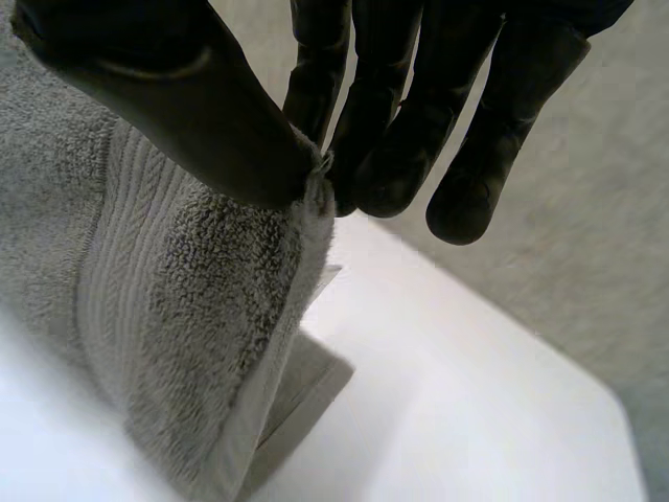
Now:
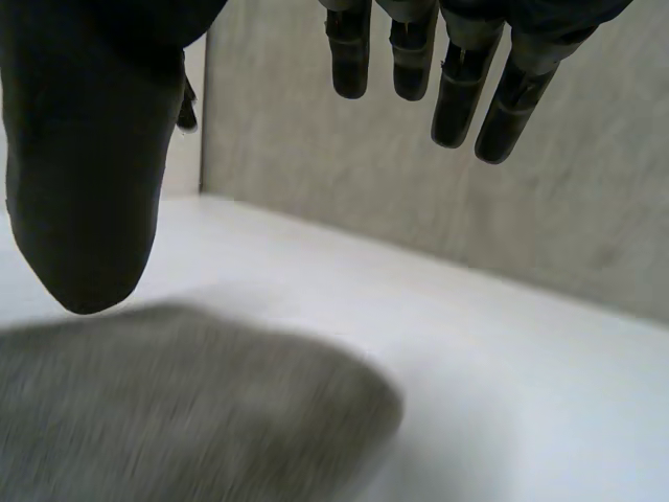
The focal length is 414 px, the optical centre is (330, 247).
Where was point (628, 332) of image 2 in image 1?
[397, 255]
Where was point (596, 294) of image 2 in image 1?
[394, 224]
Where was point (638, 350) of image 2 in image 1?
[390, 267]
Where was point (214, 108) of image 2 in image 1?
out of view
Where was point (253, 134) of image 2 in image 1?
out of view
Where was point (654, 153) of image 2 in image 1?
[461, 127]
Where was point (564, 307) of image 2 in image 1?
[365, 227]
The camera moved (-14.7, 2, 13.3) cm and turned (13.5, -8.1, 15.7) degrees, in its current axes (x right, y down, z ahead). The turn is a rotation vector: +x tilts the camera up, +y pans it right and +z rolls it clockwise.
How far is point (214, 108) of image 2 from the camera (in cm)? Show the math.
In image 1: out of view, so can't triangulate
Estimated depth ≈ 87.4 cm
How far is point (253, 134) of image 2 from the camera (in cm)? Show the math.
In image 1: out of view, so can't triangulate
Estimated depth ≈ 83.2 cm
